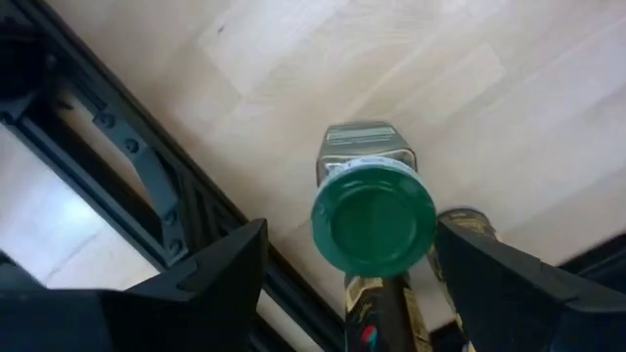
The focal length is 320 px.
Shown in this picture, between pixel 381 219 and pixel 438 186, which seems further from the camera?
pixel 438 186

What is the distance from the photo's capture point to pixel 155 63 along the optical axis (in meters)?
0.206

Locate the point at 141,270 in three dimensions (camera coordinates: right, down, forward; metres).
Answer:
(-0.148, 0.077, 0.267)

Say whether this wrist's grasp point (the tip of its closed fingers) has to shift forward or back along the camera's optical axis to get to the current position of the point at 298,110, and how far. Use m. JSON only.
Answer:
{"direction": "forward", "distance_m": 0.098}

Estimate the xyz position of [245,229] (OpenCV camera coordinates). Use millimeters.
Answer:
(-21, 15, 96)

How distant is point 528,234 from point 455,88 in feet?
0.384

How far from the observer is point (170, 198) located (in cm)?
19.2

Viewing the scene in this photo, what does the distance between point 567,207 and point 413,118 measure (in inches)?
4.83

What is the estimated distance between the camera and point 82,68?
7.43 inches

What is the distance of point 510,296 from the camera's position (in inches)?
2.74

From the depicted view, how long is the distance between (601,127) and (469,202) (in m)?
0.087

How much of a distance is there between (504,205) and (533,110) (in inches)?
2.56

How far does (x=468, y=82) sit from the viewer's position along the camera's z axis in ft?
0.627

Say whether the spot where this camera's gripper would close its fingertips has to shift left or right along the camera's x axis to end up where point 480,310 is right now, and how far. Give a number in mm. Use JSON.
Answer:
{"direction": "right", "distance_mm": 32}

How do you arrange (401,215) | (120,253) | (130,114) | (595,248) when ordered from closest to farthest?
(401,215)
(130,114)
(595,248)
(120,253)

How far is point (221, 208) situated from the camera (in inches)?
8.70

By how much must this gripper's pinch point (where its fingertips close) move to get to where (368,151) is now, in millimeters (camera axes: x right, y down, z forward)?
(11, -31, 21)

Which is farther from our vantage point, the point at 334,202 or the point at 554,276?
the point at 334,202

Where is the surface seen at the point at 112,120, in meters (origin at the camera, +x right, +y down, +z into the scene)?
(-0.125, -0.036, 0.193)

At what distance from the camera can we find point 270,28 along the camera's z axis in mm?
192

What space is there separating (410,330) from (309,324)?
0.349 feet

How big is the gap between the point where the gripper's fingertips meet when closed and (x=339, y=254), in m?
0.010

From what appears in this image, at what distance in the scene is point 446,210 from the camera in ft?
0.723

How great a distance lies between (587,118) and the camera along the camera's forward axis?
19.1 centimetres

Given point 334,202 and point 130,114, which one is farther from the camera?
point 130,114

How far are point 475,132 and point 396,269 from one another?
0.422 ft

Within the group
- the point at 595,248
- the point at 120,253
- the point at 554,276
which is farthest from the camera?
the point at 120,253
